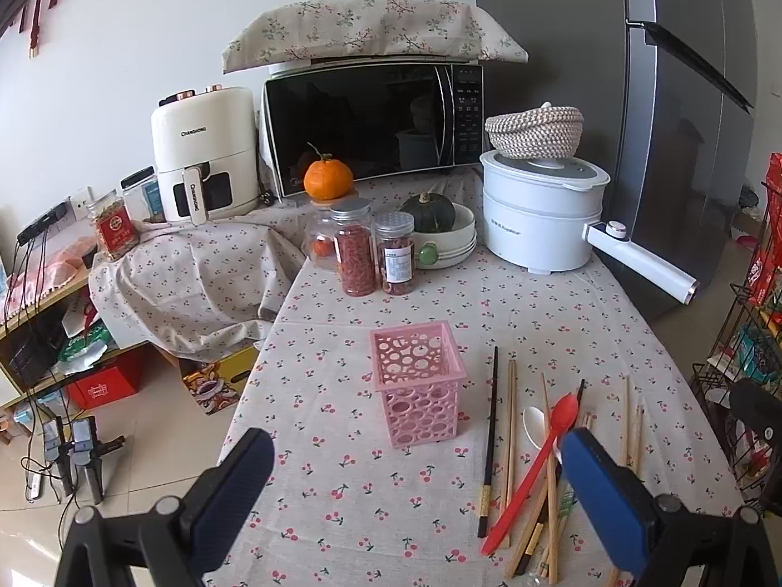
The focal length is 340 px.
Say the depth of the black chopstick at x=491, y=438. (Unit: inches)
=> about 13.2 inches
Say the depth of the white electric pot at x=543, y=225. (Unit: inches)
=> about 19.6 inches
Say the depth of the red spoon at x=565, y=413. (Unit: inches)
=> about 12.9 inches
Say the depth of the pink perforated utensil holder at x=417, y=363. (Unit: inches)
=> about 14.0 inches
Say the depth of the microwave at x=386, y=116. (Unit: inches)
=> about 22.4 inches
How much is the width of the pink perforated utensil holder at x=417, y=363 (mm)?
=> about 73 millimeters
